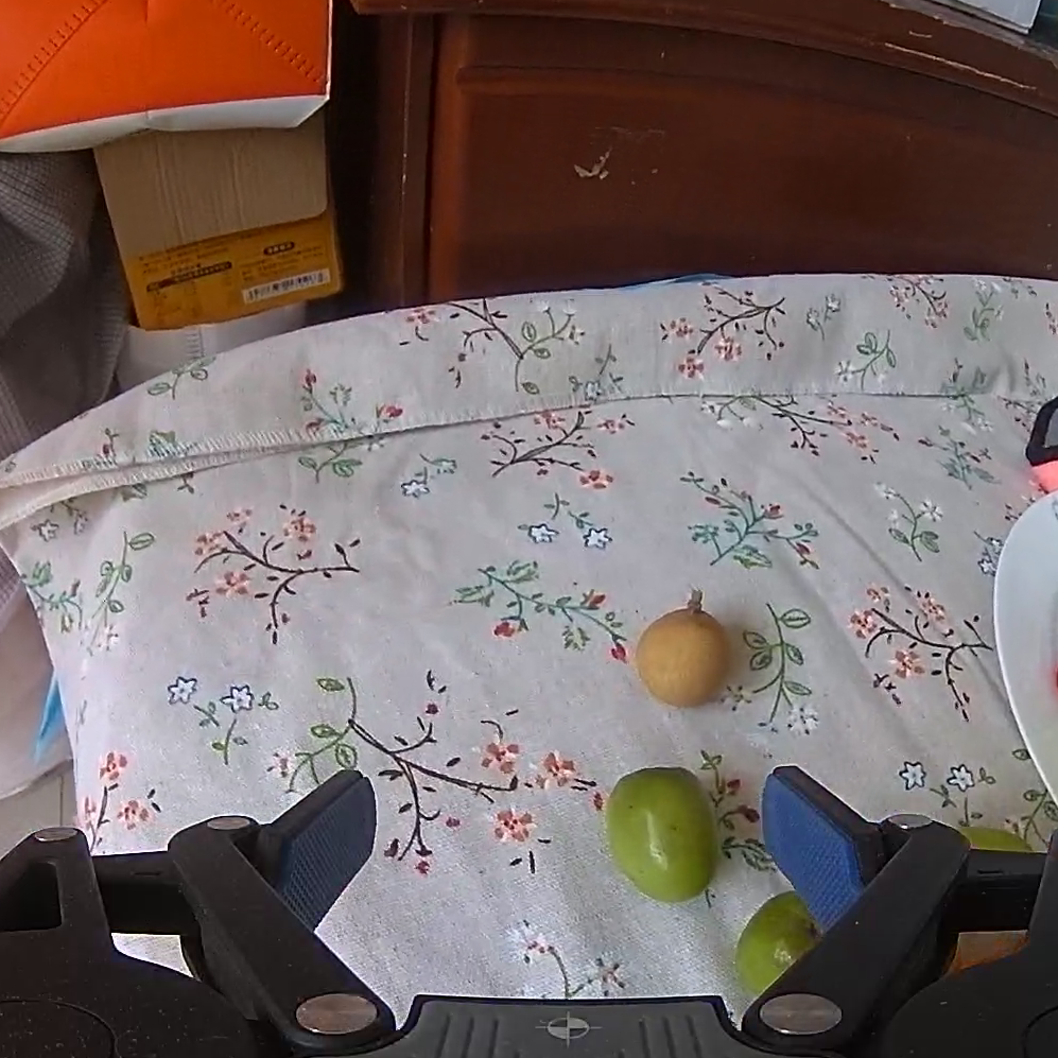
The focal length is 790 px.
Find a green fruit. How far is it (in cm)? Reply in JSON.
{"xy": [661, 824], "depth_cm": 18.2}
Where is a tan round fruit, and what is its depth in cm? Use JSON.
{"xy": [684, 646], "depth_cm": 21.5}
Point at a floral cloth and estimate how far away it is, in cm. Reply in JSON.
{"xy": [389, 545], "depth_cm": 25.2}
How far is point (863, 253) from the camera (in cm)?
35.5
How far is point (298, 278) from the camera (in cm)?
42.2
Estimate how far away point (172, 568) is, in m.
0.234
